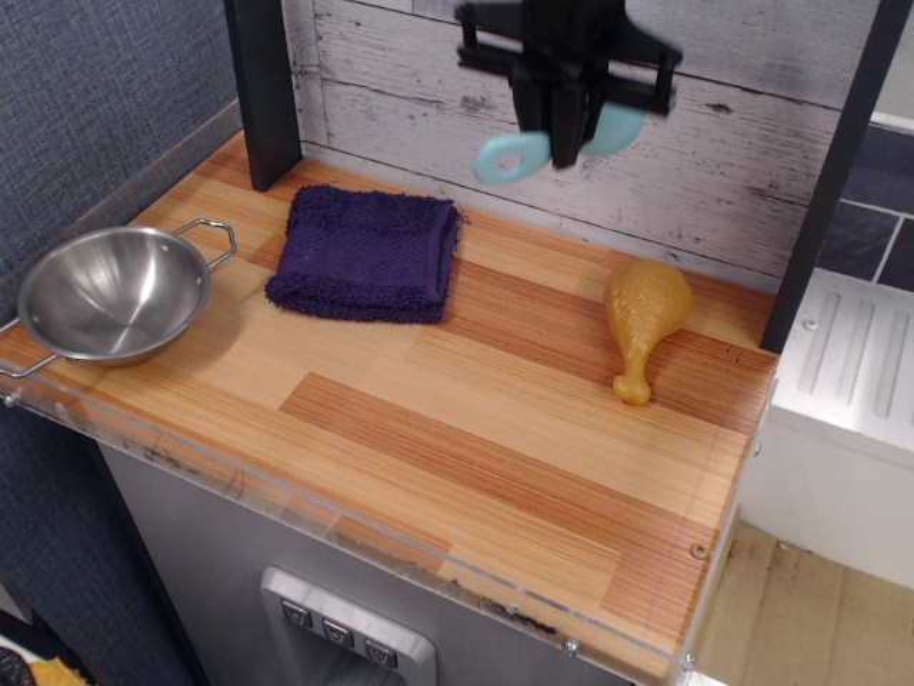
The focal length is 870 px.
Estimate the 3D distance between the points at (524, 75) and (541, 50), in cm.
1.7
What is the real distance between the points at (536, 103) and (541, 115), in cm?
1.2
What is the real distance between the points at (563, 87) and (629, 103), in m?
0.029
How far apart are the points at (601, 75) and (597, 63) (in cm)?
0.7
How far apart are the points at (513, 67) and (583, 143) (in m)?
0.047
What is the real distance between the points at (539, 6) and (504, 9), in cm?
3.4
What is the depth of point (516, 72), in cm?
37.9
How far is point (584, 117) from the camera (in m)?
0.379
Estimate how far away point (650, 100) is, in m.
0.366
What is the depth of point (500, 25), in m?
0.373
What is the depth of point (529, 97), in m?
0.386
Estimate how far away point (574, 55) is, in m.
0.359
